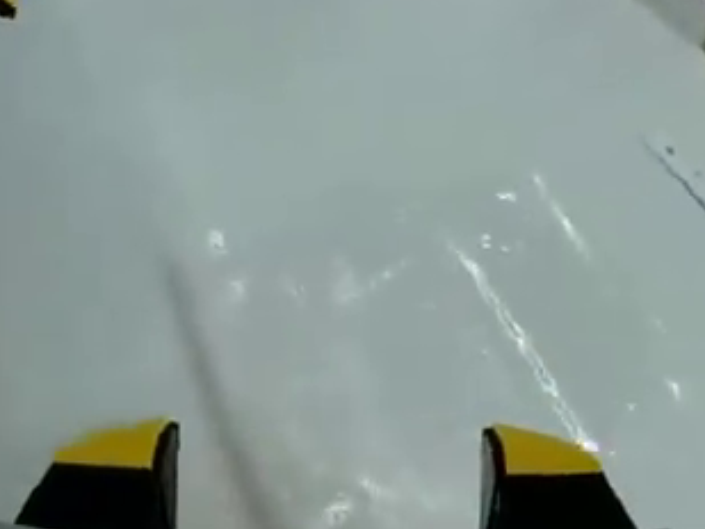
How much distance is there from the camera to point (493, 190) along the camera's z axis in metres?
0.277

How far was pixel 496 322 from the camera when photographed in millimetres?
221

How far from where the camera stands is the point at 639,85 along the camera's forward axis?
454 millimetres

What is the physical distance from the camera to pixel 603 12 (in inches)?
23.56

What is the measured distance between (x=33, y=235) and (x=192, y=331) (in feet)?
0.294

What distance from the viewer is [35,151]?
0.210 meters

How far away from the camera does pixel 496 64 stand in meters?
0.377

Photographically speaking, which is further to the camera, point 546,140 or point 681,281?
point 546,140

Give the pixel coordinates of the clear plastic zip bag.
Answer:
[373,411]

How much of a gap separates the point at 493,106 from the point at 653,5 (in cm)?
209.2

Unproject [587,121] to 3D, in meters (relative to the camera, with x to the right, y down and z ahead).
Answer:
(0.202, -0.114, 0.361)

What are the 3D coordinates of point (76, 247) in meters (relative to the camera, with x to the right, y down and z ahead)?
(-0.122, -0.004, 0.188)

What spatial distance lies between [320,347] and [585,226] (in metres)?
0.189

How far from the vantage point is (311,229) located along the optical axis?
0.227m

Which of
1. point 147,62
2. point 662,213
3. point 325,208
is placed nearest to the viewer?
point 325,208

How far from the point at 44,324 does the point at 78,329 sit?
0.015 metres

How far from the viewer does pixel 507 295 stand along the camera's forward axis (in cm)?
23.3

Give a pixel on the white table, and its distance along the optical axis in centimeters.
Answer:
(279,46), 31.3 centimeters

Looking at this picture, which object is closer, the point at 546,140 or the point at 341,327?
the point at 341,327
